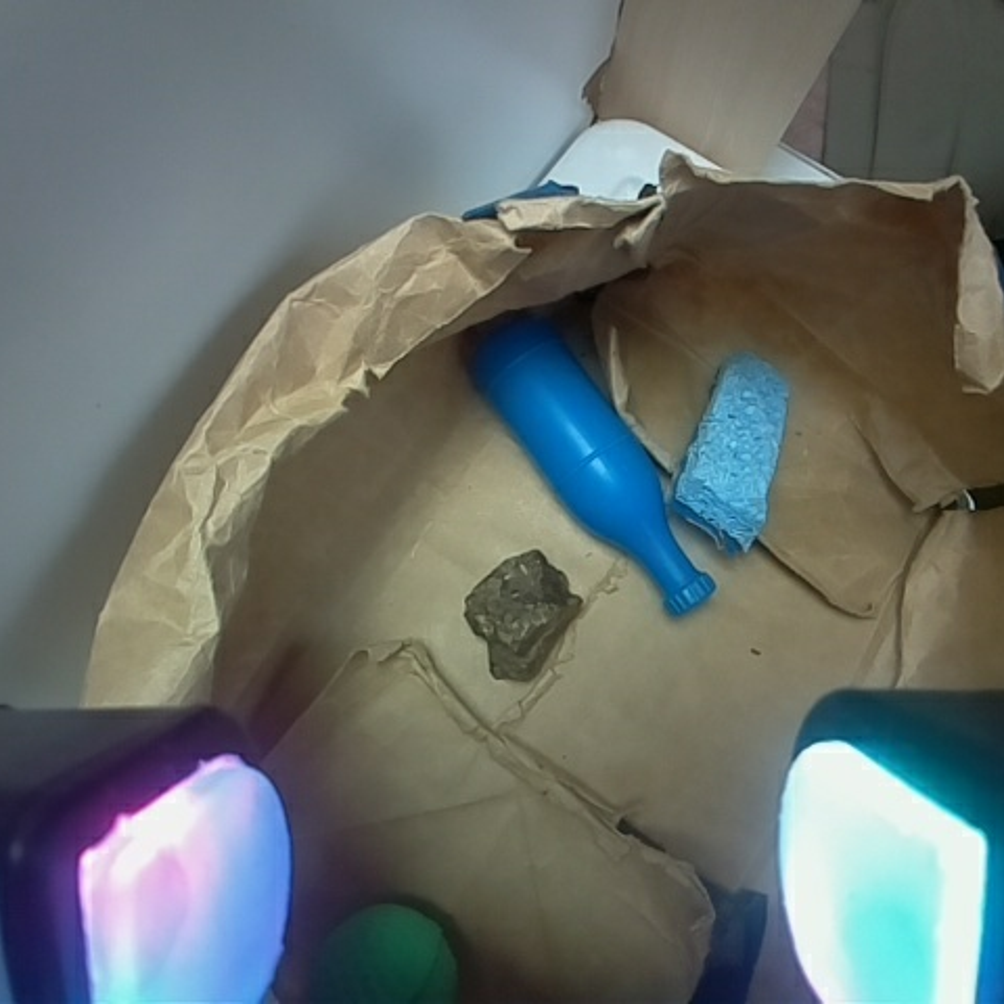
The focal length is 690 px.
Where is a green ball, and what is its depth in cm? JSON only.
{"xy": [381, 961], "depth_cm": 18.4}
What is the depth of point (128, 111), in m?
0.11
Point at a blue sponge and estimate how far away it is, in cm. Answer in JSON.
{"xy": [731, 452], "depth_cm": 22.4}
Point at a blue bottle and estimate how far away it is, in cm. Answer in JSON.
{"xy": [586, 459], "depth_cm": 22.1}
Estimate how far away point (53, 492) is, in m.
0.14
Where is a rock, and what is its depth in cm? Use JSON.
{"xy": [517, 611], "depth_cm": 20.8}
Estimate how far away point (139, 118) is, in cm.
11.6
